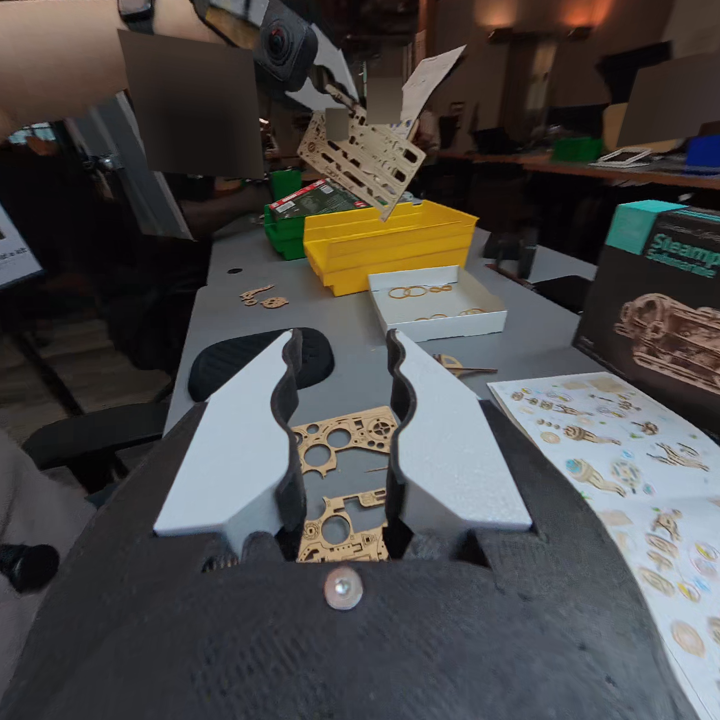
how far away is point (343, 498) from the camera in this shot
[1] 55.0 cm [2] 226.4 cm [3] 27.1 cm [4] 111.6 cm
[3] 27.1 cm
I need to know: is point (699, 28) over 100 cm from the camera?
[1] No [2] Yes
[2] Yes
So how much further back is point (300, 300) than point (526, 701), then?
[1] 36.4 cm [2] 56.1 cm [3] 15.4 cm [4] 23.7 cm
[2] 56.1 cm
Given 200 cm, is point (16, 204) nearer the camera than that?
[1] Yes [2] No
[1] Yes
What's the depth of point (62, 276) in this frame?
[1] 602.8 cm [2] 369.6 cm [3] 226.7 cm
[3] 226.7 cm
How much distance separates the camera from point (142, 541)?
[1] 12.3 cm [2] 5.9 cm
[2] 5.9 cm
